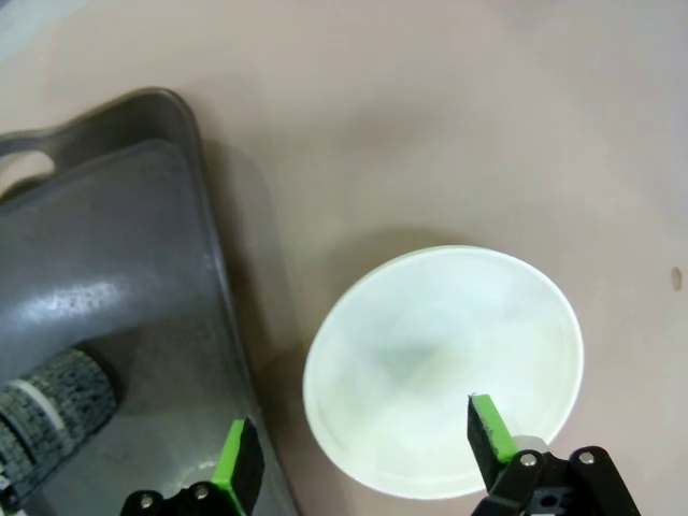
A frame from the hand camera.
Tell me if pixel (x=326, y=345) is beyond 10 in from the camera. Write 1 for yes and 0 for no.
0
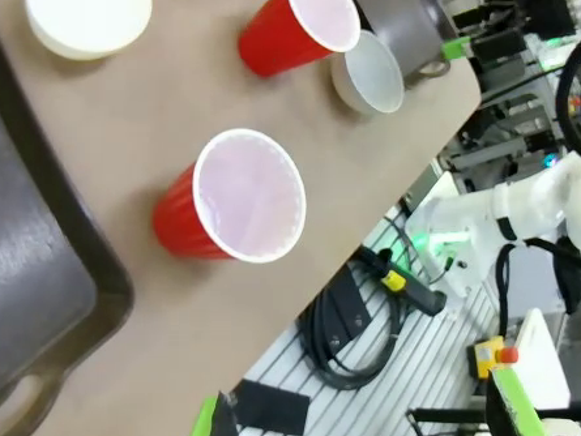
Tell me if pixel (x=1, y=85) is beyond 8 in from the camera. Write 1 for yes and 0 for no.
1
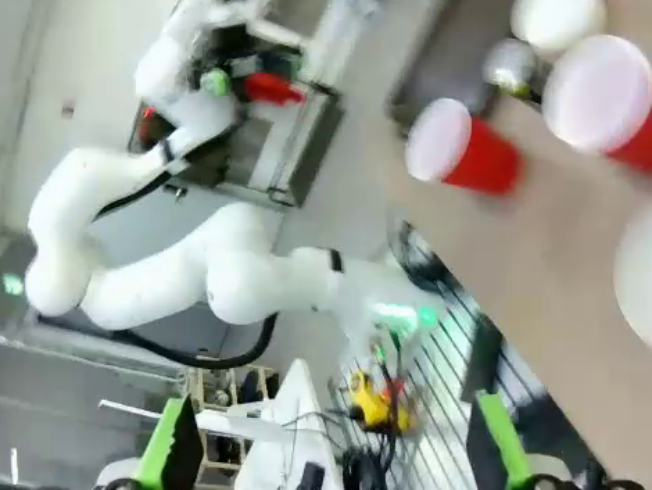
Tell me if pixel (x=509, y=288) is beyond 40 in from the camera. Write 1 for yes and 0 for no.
0
